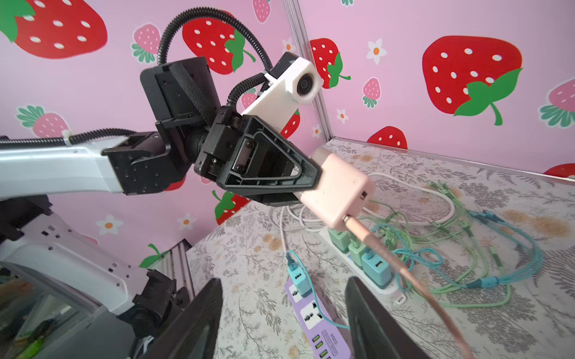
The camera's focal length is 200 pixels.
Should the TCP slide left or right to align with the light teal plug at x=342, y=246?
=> right
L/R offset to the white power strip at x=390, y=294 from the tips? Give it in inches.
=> right by 6.9
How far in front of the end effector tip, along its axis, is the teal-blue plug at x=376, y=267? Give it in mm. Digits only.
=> 169
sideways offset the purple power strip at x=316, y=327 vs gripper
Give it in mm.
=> right by 52
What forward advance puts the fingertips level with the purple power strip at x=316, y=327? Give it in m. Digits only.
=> 0.133
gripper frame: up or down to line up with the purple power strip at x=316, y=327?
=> down
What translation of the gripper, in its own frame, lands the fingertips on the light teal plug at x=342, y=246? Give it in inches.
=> right by 4.5, down by 8.2 and forward by 9.5
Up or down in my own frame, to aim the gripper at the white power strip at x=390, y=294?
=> down
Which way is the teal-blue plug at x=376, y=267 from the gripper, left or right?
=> right
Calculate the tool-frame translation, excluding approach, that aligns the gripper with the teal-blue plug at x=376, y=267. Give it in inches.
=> right by 5.8 and down by 7.1
